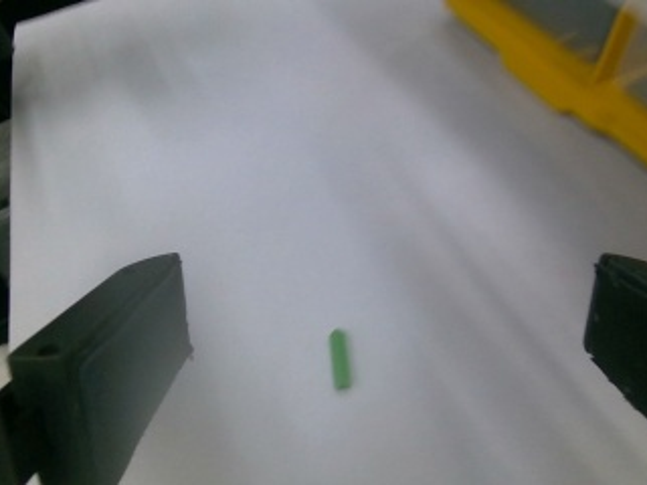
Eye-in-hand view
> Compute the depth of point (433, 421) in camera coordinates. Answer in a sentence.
I'd say 0.172 metres.
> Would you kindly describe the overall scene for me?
The photo looks down on a pale, mostly bare surface with a small green stick lying on it between two dark gripper fingers. Part of a yellow-framed object with see-through or greyish panels shows in the upper right corner. The image is somewhat blurry.
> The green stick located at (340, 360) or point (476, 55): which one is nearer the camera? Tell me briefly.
Going with the green stick located at (340, 360).
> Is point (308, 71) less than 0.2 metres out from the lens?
nope
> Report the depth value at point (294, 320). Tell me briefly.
Estimated at 0.207 metres.
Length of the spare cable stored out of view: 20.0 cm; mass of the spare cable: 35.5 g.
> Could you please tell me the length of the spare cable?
The spare cable is 20.0 cm long.
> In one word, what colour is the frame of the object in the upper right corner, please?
Yellow
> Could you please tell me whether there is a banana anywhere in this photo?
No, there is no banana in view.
